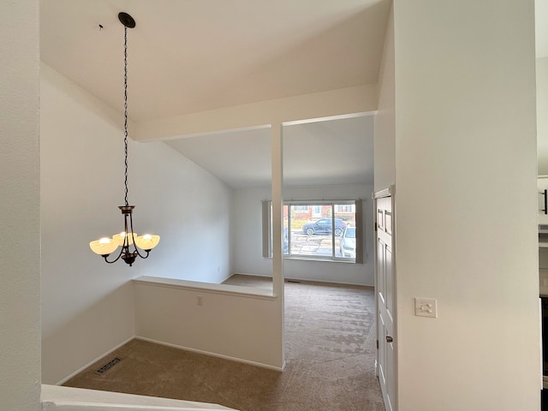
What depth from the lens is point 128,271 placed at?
3262 millimetres

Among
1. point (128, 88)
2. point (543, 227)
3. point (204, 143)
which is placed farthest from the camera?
point (204, 143)

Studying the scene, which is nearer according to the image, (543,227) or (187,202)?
(543,227)

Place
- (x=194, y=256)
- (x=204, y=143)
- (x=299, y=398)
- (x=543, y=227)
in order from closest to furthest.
(x=543, y=227)
(x=299, y=398)
(x=204, y=143)
(x=194, y=256)

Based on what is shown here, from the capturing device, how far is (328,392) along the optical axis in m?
2.31

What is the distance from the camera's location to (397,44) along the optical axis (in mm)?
1481

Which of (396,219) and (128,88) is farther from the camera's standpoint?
(128,88)

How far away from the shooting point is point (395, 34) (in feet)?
4.87

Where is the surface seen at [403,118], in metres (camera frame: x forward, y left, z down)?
(1.48, -0.80, -0.53)

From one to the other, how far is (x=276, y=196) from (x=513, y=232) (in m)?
1.87

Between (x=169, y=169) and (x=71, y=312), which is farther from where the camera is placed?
(x=169, y=169)

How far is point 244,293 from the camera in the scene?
2.72m

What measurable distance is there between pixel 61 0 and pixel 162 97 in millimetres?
1042

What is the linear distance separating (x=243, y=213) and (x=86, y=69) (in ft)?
14.8

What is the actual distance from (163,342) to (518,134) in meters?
3.98

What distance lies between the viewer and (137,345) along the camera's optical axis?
3.13 meters

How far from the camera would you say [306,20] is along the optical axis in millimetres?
1732

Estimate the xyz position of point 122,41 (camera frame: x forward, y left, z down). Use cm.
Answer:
(211, 133, -143)

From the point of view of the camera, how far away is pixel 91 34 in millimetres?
2059

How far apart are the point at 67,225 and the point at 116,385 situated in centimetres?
172

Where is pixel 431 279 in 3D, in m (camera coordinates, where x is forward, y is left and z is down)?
(1.46, -0.95, 0.45)

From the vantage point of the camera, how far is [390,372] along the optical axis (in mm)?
1848

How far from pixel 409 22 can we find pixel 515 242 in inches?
56.2
